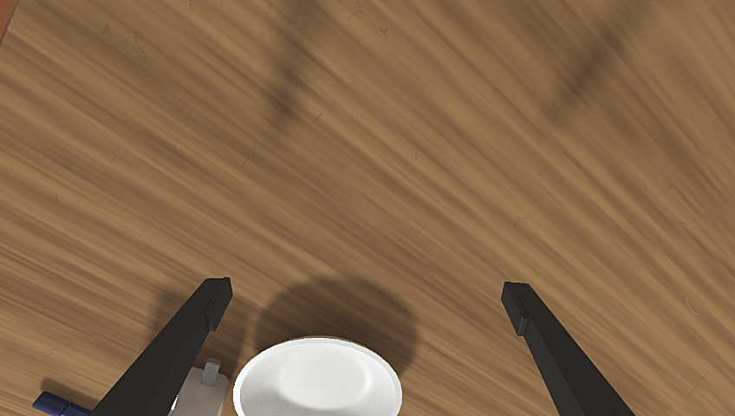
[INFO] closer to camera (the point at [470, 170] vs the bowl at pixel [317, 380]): The point at [470, 170].
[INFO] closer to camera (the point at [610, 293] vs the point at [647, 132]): The point at [647, 132].
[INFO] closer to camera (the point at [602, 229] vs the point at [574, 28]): The point at [574, 28].
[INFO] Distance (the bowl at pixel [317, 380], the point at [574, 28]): 8 inches.
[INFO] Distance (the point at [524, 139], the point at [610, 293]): 4 inches.
